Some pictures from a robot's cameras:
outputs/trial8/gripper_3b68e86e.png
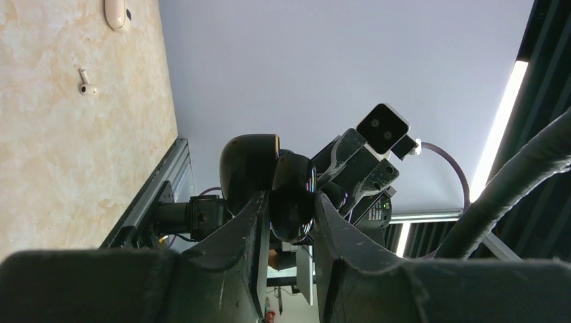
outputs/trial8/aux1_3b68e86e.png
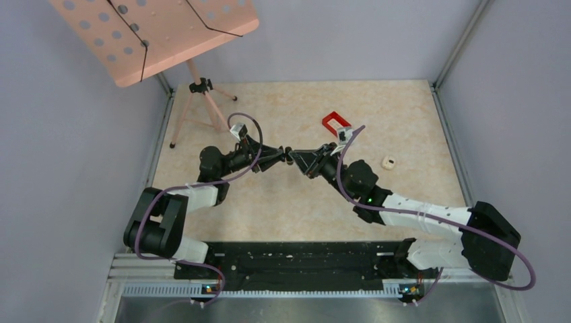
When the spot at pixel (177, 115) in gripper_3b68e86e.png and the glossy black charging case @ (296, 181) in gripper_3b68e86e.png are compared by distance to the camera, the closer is the glossy black charging case @ (296, 181) in gripper_3b68e86e.png.
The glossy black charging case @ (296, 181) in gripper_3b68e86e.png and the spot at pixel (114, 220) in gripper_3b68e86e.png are 40.2 cm apart.
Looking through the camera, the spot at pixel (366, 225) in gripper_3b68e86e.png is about 34.4 cm away.
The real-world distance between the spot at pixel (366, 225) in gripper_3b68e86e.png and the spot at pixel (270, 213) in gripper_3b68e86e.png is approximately 23.8 cm.
